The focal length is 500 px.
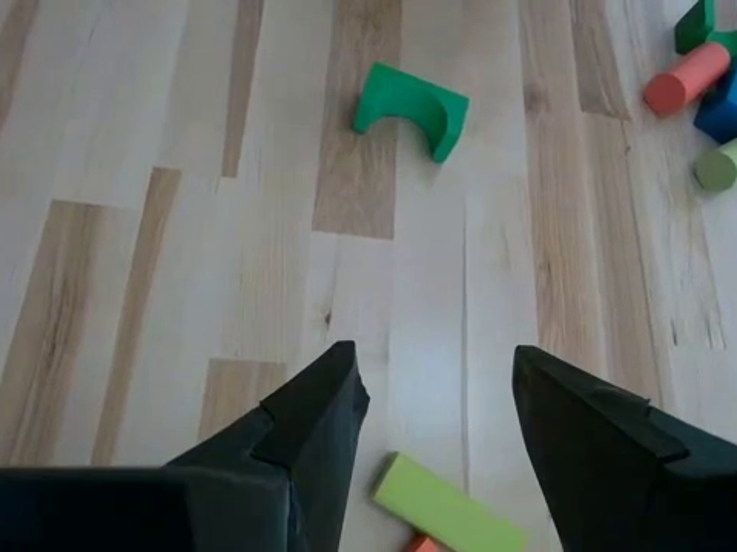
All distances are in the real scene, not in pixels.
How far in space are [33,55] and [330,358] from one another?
28.9 cm

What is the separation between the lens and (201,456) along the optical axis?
6.1cm

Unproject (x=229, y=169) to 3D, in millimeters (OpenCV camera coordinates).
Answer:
(-76, -59, 279)

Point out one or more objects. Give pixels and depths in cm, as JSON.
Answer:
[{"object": "light-green bar", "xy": [452, 522], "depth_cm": 22.8}]

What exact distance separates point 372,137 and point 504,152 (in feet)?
0.28

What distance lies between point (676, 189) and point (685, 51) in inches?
5.02

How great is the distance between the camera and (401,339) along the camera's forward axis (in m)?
0.27

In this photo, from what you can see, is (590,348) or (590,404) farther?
(590,348)

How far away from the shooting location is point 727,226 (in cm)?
33.2

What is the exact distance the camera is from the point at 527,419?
94mm

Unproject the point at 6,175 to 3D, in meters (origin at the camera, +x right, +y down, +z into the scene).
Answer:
(-0.181, -0.050, 0.256)

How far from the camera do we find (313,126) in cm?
29.8

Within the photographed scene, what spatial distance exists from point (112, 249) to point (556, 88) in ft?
0.98

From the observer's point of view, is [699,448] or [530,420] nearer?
[699,448]

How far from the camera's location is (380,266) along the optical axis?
0.909 ft

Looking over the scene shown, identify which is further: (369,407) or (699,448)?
(369,407)

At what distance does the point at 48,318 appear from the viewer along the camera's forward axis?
9.41 inches

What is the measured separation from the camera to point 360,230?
28.1 cm
